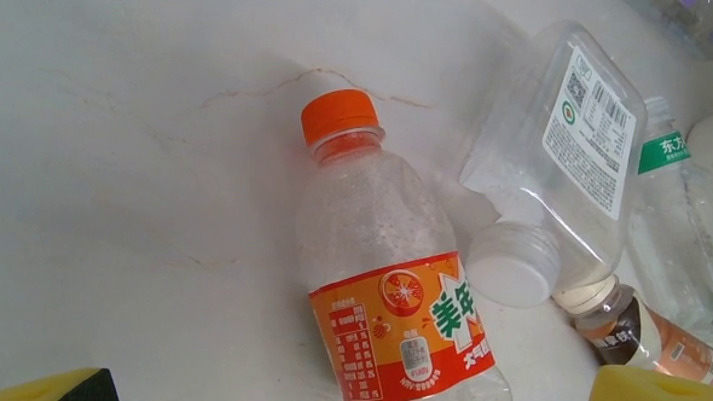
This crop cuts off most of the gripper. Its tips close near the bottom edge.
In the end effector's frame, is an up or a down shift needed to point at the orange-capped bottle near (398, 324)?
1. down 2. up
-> 1
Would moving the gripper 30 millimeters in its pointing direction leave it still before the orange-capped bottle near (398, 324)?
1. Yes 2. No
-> 1
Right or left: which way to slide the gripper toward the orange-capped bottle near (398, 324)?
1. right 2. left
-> 1
